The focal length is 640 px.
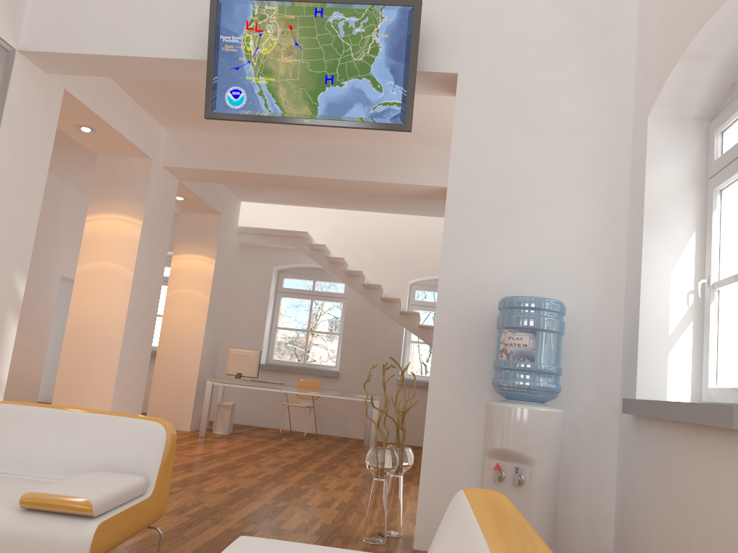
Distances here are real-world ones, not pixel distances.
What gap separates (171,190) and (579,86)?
15.8ft

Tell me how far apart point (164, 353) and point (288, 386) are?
185cm

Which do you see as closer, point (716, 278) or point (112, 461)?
point (112, 461)

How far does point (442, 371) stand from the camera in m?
3.89

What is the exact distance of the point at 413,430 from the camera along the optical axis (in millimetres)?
10069

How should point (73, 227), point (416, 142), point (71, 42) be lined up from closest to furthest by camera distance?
point (71, 42) → point (416, 142) → point (73, 227)

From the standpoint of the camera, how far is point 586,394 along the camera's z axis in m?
3.78

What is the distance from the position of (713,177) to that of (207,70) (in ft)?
10.4

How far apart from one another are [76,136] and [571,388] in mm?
5226

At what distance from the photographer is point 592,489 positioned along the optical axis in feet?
12.1

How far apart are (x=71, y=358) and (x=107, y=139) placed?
2250 mm

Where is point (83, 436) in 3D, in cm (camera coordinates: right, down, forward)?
(-129, 72, 288)

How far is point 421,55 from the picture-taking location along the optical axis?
4.25 meters

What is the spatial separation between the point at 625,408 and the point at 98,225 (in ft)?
18.1

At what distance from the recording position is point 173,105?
6.31m

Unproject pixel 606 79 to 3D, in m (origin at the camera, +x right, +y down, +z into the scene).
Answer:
(1.52, -1.26, 4.09)

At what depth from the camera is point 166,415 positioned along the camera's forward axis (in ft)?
28.1

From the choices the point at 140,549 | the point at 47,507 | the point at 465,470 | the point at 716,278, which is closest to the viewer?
the point at 47,507

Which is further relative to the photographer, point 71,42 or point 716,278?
point 71,42

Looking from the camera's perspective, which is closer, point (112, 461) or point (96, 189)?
point (112, 461)

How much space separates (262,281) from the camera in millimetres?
10743

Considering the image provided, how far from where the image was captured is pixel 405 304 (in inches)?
410

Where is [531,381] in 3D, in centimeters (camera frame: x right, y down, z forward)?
(87, 56, 340)
